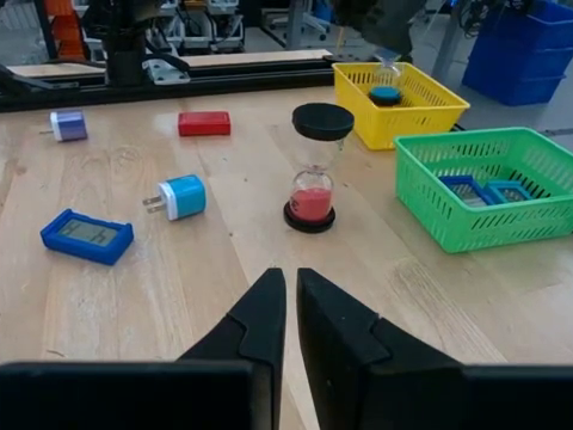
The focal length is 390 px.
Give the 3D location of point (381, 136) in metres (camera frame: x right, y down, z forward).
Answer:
(0.105, -0.088, 0.449)

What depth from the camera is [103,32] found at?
461mm

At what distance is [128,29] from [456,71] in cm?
332.0

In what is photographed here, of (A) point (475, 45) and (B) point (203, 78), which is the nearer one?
(B) point (203, 78)

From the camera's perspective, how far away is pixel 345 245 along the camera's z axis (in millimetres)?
329

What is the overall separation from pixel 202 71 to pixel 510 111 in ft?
9.032

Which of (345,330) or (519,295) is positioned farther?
(519,295)

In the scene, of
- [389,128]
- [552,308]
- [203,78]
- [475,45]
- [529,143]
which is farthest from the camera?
[475,45]

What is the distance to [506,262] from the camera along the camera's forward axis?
33.1 cm

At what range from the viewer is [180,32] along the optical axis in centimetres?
189.8

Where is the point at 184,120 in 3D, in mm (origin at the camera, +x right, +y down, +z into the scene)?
(-121, -112, 450)

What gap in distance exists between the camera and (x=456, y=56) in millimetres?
3296

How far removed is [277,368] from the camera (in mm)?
64

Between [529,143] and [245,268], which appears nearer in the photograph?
[245,268]

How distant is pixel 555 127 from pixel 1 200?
303.3 centimetres

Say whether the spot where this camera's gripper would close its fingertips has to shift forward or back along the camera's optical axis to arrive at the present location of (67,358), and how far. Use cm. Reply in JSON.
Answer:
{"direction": "forward", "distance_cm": 11.4}

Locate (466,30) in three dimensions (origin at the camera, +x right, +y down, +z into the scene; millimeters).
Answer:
(1291, -1337, 2930)

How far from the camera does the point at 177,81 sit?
53.3 cm

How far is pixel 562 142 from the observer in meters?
2.419

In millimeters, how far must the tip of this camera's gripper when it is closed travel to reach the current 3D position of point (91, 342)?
186

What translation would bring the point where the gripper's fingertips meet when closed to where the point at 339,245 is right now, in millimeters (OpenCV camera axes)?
(43, 6, 219)

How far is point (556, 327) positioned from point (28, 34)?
9.071 feet

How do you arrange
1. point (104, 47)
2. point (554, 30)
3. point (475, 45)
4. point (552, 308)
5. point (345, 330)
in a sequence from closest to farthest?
point (345, 330)
point (552, 308)
point (104, 47)
point (554, 30)
point (475, 45)

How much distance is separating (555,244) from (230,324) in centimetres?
37.3

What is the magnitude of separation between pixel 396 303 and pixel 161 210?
0.687ft

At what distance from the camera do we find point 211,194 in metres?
0.370

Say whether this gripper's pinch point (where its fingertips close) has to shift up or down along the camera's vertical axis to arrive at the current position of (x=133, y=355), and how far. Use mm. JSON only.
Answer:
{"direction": "down", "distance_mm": 67}
